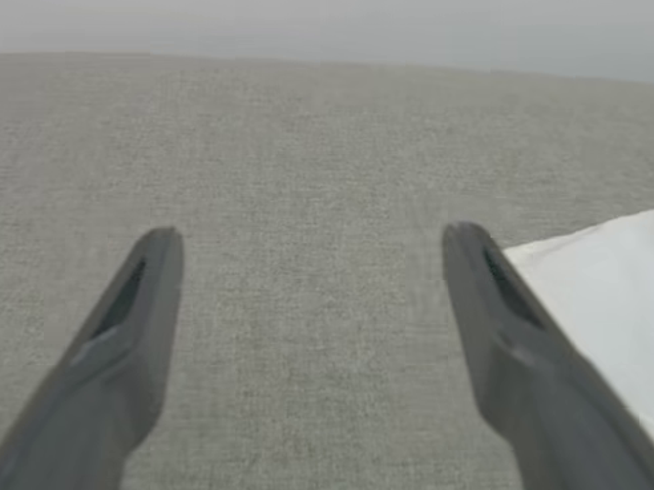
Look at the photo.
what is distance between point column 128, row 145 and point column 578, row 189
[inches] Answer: About 8.5 in.
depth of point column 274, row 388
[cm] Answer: It's roughly 23.0 cm from the lens.
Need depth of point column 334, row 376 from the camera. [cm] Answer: It's about 23.3 cm away.
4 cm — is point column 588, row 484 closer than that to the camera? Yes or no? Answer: No.
